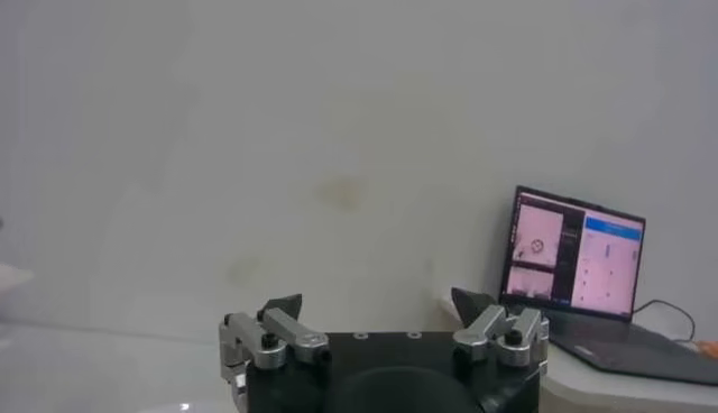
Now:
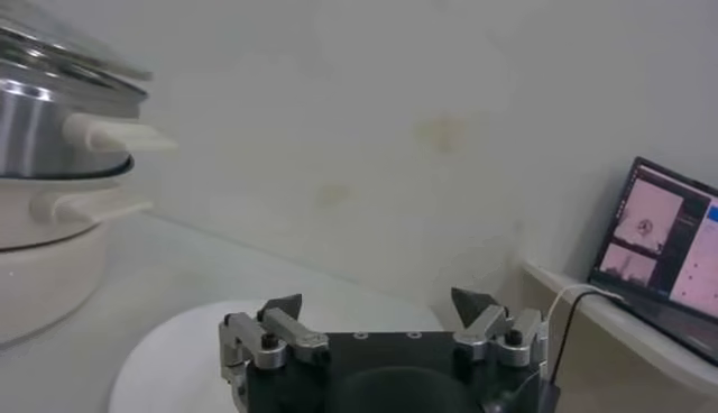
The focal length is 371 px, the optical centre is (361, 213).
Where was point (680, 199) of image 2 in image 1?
[560, 216]
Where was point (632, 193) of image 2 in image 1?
[520, 218]
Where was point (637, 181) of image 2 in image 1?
[522, 206]
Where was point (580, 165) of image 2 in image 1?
[472, 200]
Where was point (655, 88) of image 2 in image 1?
[520, 123]
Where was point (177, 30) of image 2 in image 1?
[54, 134]
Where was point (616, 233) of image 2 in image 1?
[514, 257]
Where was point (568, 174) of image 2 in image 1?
[463, 209]
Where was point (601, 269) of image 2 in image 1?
[508, 292]
